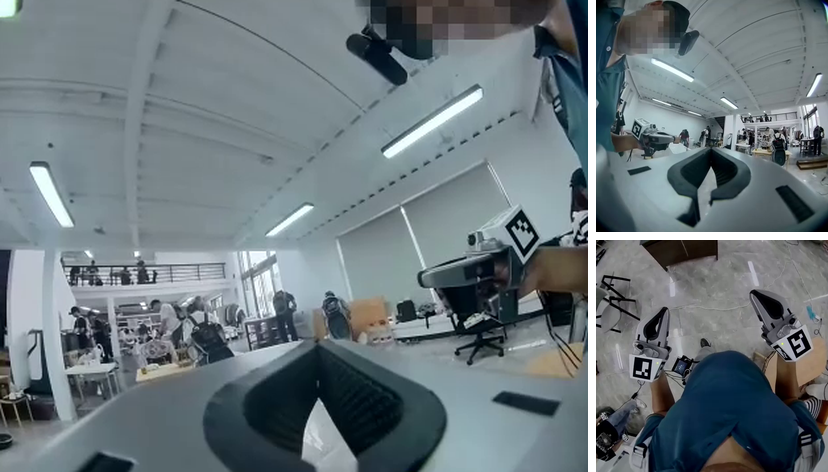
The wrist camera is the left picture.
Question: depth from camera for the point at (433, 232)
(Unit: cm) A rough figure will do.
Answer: 305 cm

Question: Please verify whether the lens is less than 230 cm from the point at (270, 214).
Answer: No

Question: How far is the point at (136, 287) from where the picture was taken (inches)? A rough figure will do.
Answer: 256 in

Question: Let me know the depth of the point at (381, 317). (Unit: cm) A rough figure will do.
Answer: 340 cm

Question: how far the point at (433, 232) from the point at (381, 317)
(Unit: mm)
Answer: 1862 mm

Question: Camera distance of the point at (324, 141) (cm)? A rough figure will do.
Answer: 211 cm

